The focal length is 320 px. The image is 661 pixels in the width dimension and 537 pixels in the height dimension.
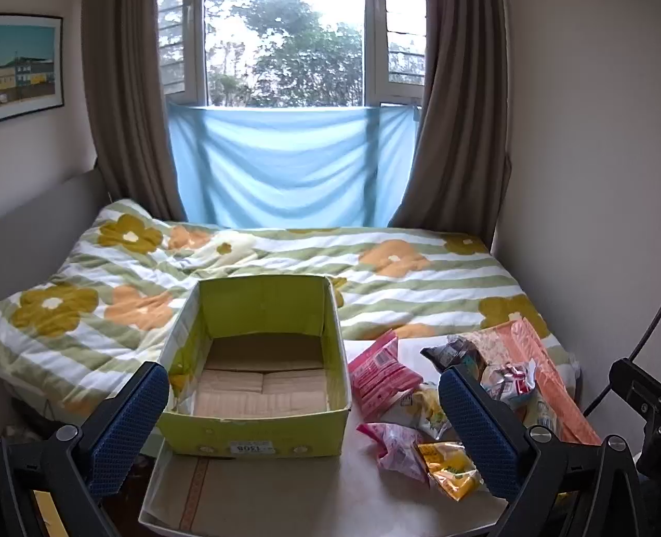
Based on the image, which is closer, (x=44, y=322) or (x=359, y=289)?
(x=44, y=322)

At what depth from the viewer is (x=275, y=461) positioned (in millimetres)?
405

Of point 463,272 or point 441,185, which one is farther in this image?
point 441,185

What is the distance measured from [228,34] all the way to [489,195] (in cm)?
165.0

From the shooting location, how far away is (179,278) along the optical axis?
1.172m

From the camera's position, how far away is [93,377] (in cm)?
67.5

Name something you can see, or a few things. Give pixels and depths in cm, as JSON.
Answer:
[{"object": "box label", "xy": [249, 447], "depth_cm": 36.8}]

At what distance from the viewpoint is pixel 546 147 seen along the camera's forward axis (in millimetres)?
1066

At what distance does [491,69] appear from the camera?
4.056ft

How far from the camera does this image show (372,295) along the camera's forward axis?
1.153 metres

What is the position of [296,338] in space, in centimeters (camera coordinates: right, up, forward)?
(-6.9, -14.2, 64.0)

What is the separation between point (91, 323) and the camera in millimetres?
804

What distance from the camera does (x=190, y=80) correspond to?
4.474 ft

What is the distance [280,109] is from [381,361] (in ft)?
4.653

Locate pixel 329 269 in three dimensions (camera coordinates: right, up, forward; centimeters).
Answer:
(-0.3, -0.3, 129.9)

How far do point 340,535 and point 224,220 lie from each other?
1559 millimetres

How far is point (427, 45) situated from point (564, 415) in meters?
1.604
